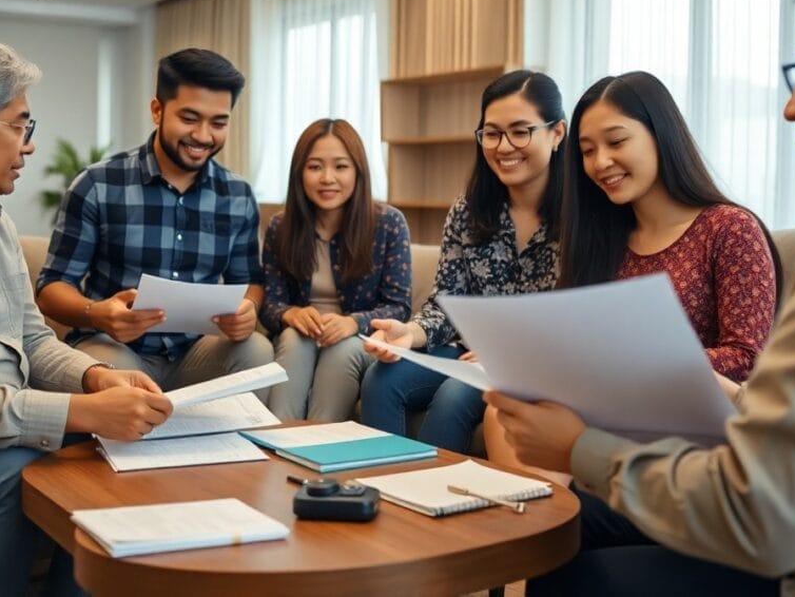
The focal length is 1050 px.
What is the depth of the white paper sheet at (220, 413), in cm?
199.8
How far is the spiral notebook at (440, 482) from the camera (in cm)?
155.9
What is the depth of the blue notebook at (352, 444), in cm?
182.6
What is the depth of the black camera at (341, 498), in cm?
140.7
